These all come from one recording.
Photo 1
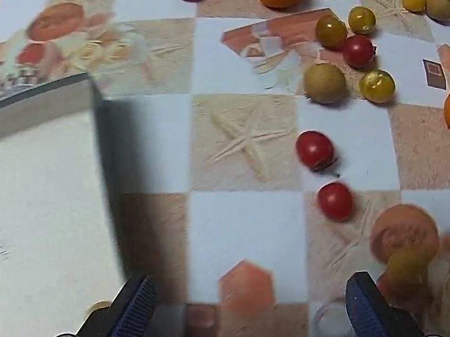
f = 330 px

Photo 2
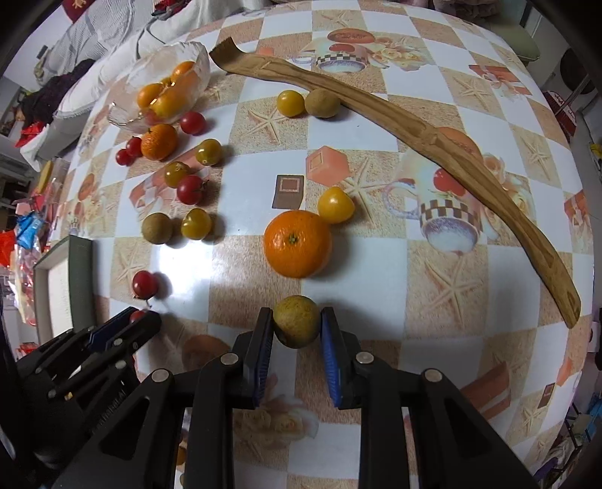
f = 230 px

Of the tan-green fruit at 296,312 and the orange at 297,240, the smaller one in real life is the tan-green fruit.
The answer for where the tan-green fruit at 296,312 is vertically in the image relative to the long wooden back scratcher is down.
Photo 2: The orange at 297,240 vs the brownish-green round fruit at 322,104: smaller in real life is the brownish-green round fruit.
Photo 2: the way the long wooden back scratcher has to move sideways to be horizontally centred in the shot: left.
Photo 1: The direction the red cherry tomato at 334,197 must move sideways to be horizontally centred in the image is left.
